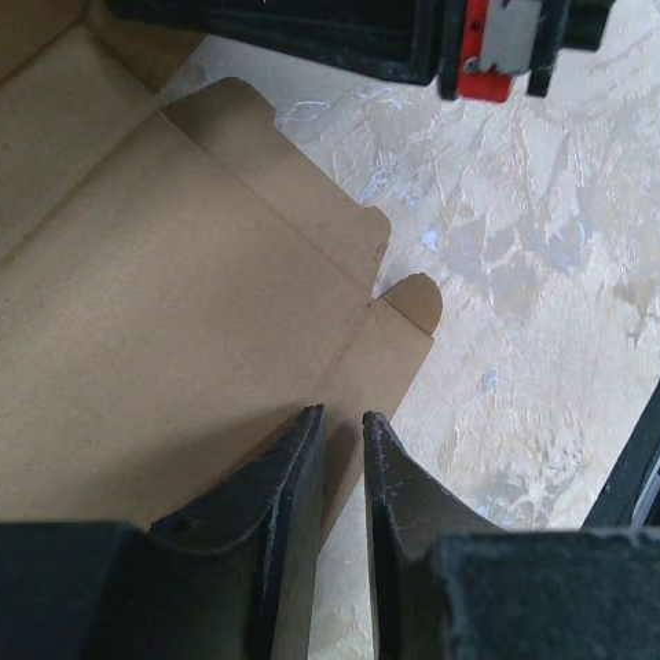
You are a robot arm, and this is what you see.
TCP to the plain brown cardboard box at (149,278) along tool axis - 0.022 m
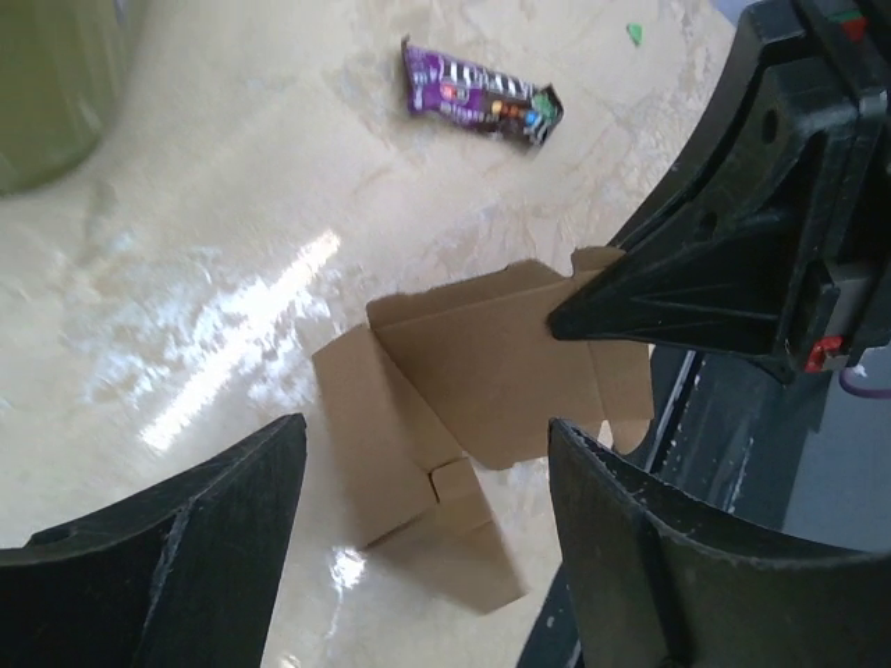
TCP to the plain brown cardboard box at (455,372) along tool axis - 0.062 m
